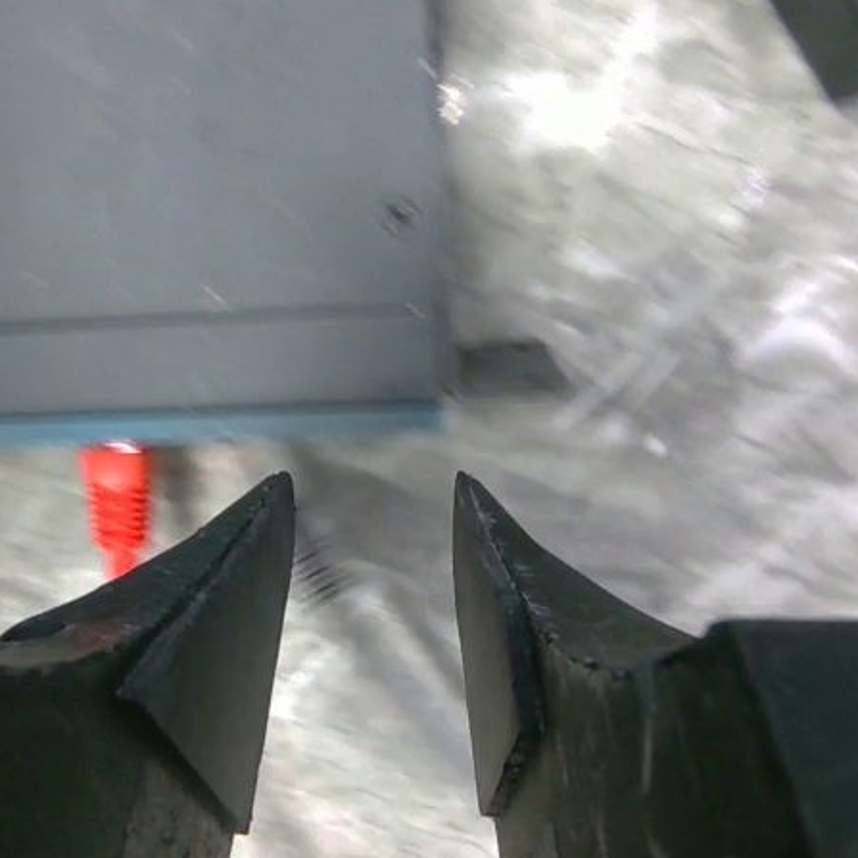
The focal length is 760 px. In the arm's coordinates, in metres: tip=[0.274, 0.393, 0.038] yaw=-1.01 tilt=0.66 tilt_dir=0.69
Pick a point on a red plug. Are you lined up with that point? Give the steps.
Red plug: pixel (116, 469)
Where the gripper would land if it went straight down: (384, 461)
Error right in the image ≈ -0.052 m
Error up in the image ≈ 0.003 m
Image right, in the arm's axes = (cos(yaw), sin(yaw)) = (cos(-1.01), sin(-1.01)) = (0.532, -0.847)
Image up, in the arm's axes = (-sin(yaw), cos(yaw)) = (0.847, 0.532)
Move = error right × image right + error up × image up = -0.052 × (0.532, -0.847) + 0.003 × (0.847, 0.532) = (-0.025, 0.046) m
New position = tip + move = (0.274, 0.393) + (-0.025, 0.046) = (0.249, 0.439) m
Length of the move = √((-0.025)² + 0.046²) = 0.052 m
Lined up (within 0.02 m)? 0.052 ≥ 0.02, so no
